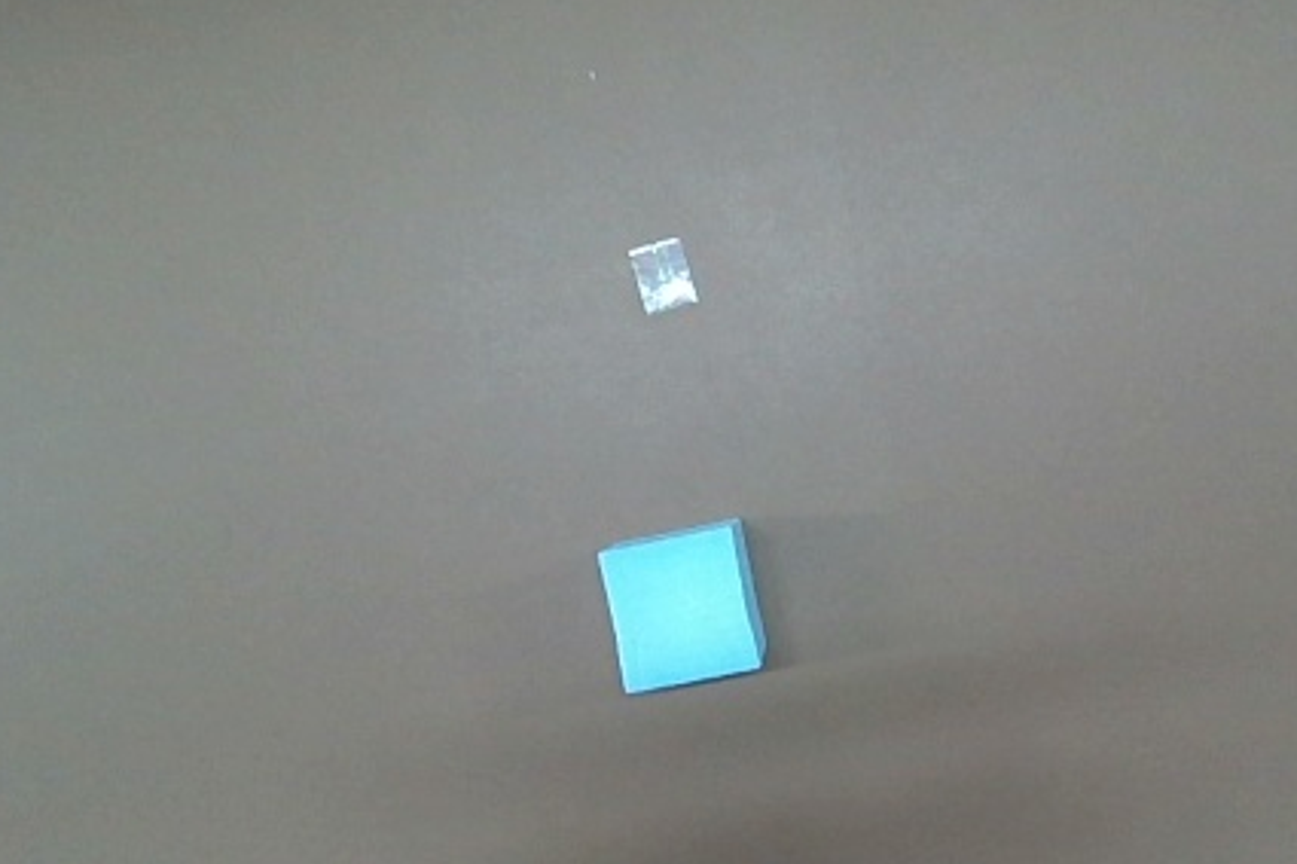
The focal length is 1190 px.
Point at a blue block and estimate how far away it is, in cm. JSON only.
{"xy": [679, 587], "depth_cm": 51.0}
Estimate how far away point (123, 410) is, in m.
0.54
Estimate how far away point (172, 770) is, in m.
0.57
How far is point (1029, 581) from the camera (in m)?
0.56
